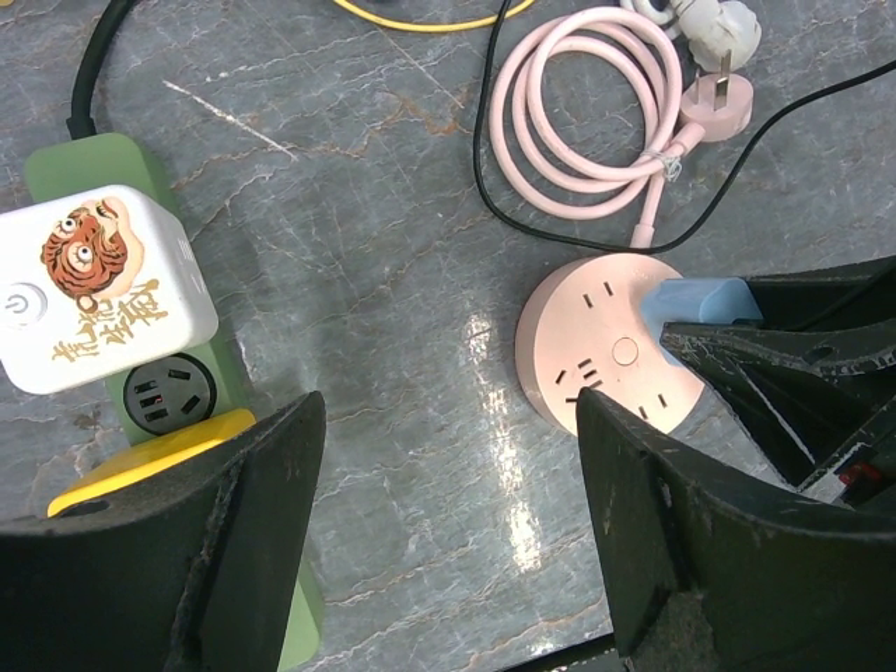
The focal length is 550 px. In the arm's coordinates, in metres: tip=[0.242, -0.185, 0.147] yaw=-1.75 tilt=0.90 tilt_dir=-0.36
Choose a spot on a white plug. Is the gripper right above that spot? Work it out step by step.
White plug: pixel (717, 27)
Spot straight below the gripper: (394, 373)
Offset right in the image: about 0.161 m
Offset up in the image: about 0.176 m
Image right, in the arm's axes = (cos(yaw), sin(yaw)) = (cos(-1.75), sin(-1.75)) = (-0.178, -0.984)
Image up, in the arm's axes = (-sin(yaw), cos(yaw)) = (0.984, -0.178)
Move = offset right * image right + offset up * image up = 0.161 * (-0.178, -0.984) + 0.176 * (0.984, -0.178) = (0.145, -0.190) m
Target = tip + move = (0.242, -0.185) + (0.145, -0.190) = (0.387, -0.375) m
Distance to move = sqrt(0.145^2 + (-0.190)^2) = 0.239 m
Lined up (within 0.02 m)? 0.239 >= 0.02, so no
